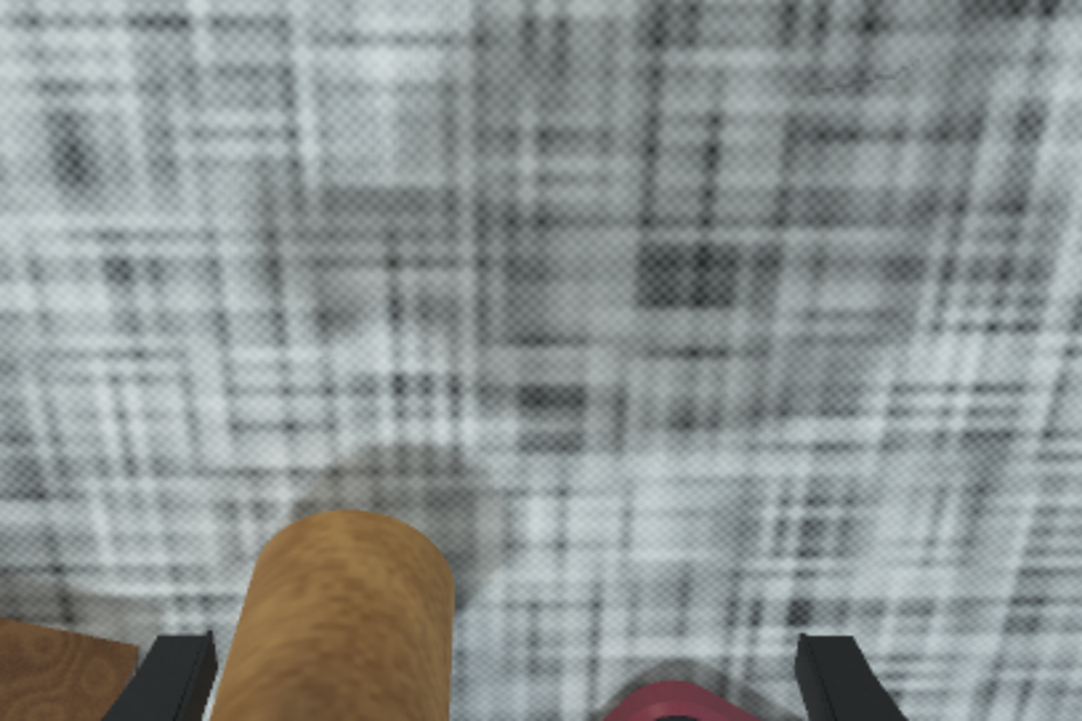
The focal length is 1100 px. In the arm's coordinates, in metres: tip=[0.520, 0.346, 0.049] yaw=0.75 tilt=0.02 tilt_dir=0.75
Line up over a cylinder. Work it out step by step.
Cylinder: pixel (330, 674)
Going straight down, the gripper lands at: (503, 408)
Gap right in the image ≈ -0.025 m
Gap up in the image ≈ -0.019 m
Image right, in the arm's axes = (cos(yaw), sin(yaw)) = (cos(0.75), sin(0.75)) = (0.732, 0.682)
Image up, in the arm's axes = (-sin(yaw), cos(yaw)) = (-0.682, 0.732)
Move = gap right × image right + gap up × image up = -0.025 × (0.732, 0.682) + (-0.019) × (-0.682, 0.732) = (-0.005, -0.031) m
Target = tip + move = (0.520, 0.346) + (-0.005, -0.031) = (0.515, 0.315) m
Length of the move = √((-0.005)² + (-0.031)²) = 0.031 m
Already lined up (within 0.02 m)? 0.031 ≥ 0.02, so no
